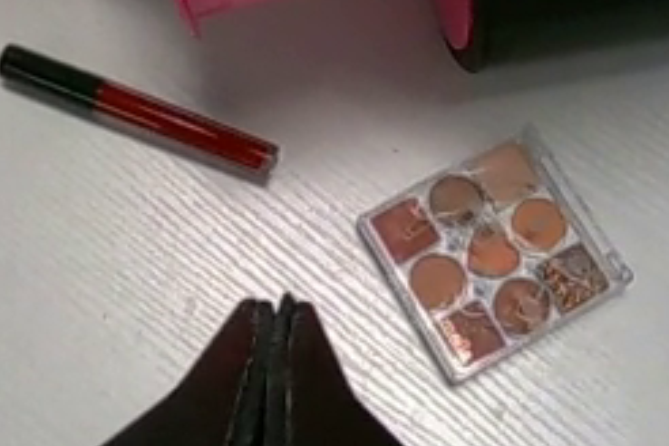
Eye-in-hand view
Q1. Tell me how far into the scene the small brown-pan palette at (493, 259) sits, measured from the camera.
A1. About 36 centimeters

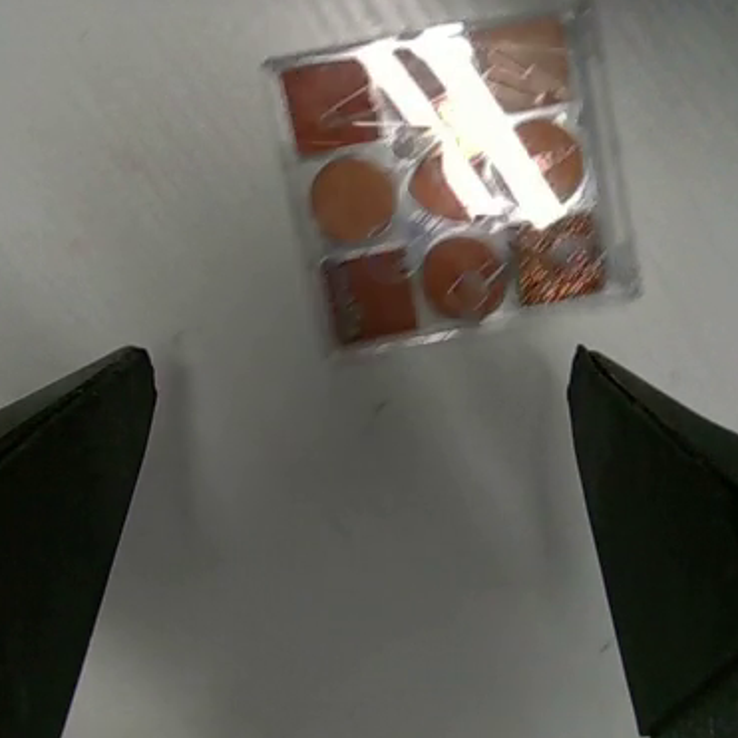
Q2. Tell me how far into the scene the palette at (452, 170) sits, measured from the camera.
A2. About 17 centimeters

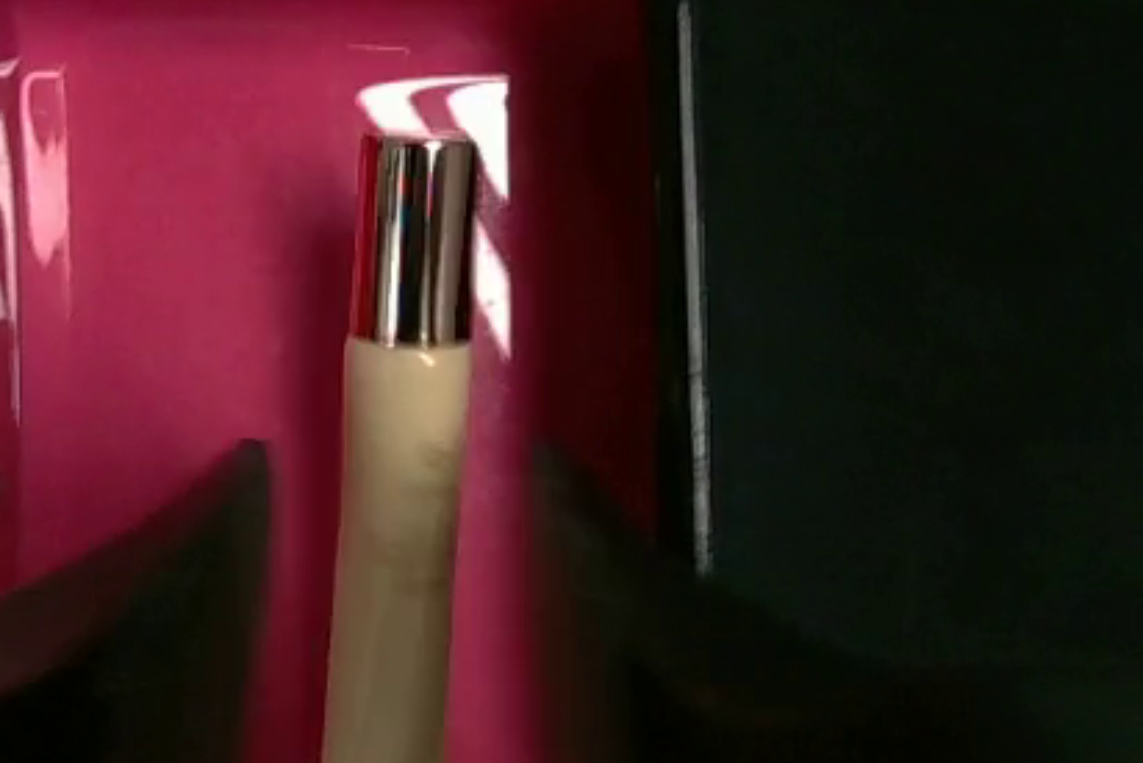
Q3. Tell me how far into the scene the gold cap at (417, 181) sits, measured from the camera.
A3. About 15 centimeters

